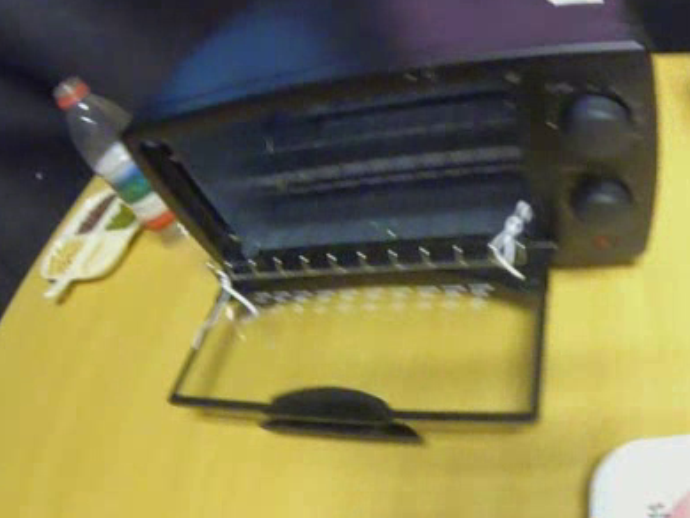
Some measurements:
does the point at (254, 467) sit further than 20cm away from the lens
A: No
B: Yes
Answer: B
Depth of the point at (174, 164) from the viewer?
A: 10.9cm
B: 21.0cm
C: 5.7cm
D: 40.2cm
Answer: D
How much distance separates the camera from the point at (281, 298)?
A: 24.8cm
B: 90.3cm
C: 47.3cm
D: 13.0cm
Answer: C
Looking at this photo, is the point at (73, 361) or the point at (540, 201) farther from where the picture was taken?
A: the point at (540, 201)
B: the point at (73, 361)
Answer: B
